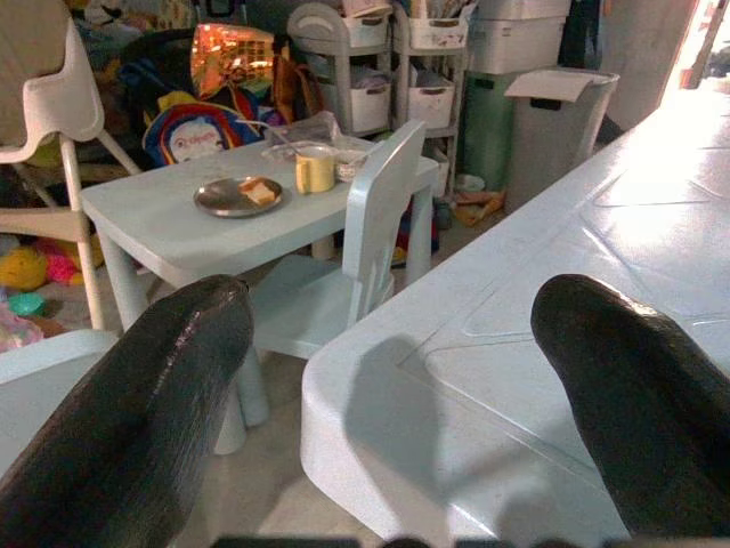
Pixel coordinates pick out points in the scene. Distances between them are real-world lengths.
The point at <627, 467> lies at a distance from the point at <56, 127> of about 143.7 cm.
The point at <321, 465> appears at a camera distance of 16.1 cm.
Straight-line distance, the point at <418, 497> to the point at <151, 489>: 8.9 cm.
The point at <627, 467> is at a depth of 7.5 cm.
